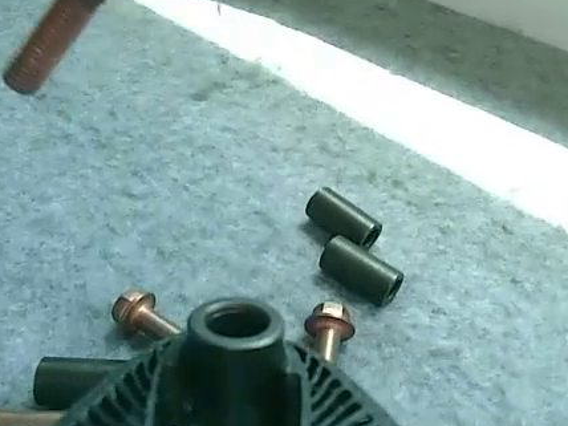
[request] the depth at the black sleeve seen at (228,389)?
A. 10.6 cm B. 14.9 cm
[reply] A.
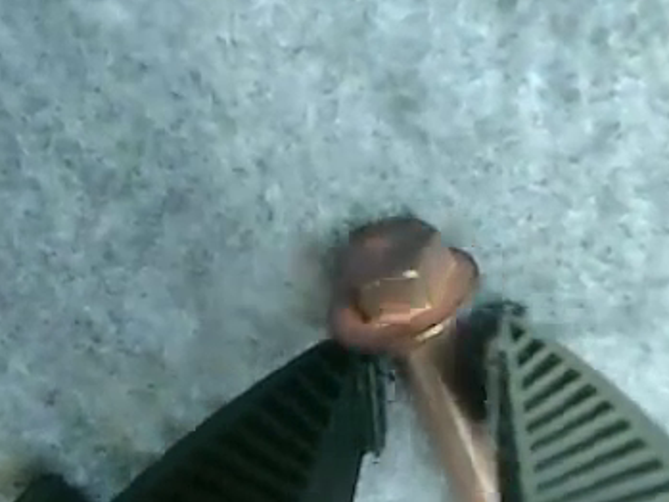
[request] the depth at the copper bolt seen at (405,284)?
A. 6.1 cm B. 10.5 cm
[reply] B.
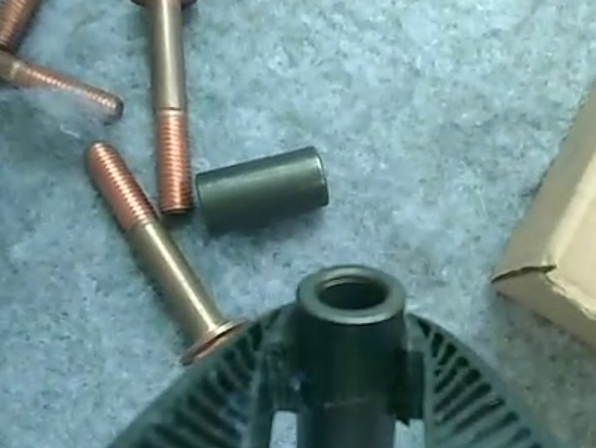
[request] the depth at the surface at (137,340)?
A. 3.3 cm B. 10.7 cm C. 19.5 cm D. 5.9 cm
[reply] C.
